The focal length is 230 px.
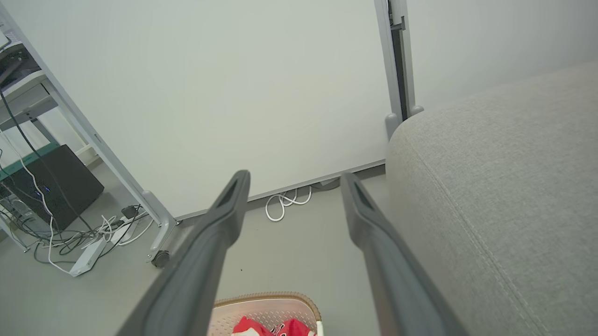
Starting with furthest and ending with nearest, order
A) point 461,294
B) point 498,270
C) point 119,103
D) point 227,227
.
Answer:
point 119,103, point 461,294, point 498,270, point 227,227

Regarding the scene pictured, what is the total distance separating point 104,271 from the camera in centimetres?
96.3

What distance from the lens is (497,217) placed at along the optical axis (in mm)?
219

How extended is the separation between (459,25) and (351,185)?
0.751 m

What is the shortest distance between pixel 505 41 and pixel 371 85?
0.383m

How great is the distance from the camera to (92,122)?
74.7 cm

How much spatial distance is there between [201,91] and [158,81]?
5.07 inches

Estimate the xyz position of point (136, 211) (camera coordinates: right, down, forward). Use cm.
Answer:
(-92.6, 25.8, 128.2)

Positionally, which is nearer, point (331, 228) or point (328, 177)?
point (331, 228)

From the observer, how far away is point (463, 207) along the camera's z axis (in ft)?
0.827

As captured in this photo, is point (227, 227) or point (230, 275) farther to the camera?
point (230, 275)

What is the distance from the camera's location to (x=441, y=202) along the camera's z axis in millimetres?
281

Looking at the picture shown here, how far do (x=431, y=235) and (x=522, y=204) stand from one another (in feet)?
0.344

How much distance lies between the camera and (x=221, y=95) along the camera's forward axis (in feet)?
2.295

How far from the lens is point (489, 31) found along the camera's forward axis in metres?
0.588

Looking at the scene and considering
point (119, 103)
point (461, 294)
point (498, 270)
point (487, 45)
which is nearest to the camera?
point (498, 270)

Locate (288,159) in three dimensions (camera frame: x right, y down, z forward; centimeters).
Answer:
(-3.0, -2.5, 81.9)

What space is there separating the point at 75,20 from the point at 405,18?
2.957 feet

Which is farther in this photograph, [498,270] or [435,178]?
[435,178]

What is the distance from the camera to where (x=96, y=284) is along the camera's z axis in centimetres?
90.4

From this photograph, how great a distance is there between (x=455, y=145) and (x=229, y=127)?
0.636m

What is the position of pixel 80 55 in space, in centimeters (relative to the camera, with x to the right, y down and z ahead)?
(-64.2, -33.0, 63.5)

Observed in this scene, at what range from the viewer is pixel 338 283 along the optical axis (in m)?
0.577
